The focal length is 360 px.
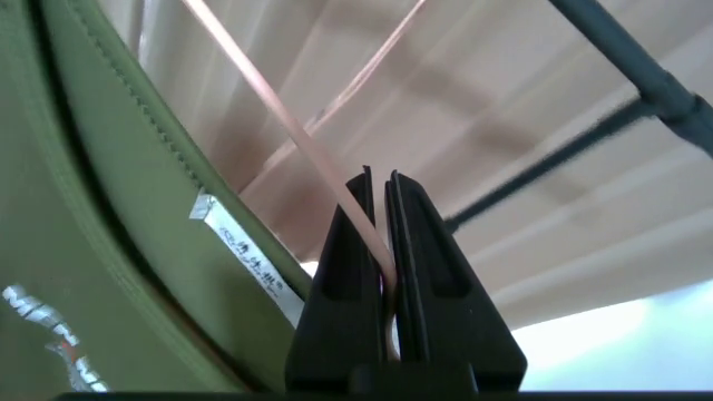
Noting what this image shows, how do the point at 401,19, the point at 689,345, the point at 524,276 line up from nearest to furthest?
1. the point at 401,19
2. the point at 689,345
3. the point at 524,276

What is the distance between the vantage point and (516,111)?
740mm

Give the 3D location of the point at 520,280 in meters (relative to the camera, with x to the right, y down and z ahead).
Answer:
(0.529, 0.252, 1.155)

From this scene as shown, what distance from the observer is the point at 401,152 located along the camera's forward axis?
854mm

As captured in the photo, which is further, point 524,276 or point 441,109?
point 524,276

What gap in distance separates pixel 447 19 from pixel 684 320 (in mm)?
924

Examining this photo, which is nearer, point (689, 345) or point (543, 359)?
point (689, 345)

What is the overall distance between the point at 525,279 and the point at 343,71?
869 mm

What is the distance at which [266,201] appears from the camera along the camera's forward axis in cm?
107.7

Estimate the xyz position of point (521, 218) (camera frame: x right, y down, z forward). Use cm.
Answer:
(46.4, 4.8, 100.8)

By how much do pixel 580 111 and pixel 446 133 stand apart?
267 mm

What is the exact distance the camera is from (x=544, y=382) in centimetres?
111.2

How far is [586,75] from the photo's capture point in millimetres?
659

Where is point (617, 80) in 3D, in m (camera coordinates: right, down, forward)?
(0.483, -0.224, 0.659)

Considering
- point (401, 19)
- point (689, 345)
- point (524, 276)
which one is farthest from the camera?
point (524, 276)

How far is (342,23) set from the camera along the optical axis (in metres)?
0.638

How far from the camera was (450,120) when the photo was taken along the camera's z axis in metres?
0.772

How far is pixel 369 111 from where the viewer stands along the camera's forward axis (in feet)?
2.544

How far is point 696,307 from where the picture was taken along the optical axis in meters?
0.867

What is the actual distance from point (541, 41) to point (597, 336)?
2.875ft

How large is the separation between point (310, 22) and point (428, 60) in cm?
22.7

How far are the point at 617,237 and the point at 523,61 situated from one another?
1.958 ft

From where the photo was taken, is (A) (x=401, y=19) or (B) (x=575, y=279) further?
(B) (x=575, y=279)
